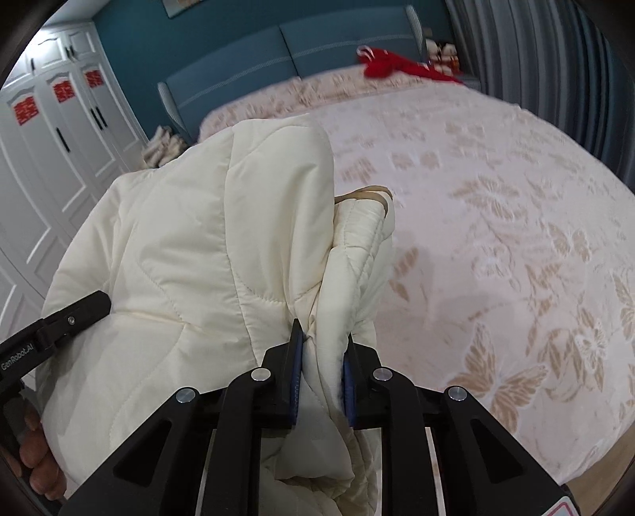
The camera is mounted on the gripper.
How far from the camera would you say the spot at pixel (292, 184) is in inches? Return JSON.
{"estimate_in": 4.5}
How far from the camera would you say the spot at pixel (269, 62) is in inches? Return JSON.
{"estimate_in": 46.6}
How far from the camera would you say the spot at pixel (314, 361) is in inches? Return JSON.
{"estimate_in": 3.8}
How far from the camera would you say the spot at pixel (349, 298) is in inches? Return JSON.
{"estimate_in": 4.0}
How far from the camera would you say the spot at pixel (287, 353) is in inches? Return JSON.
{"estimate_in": 3.5}
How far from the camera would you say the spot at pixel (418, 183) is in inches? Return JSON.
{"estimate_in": 16.4}
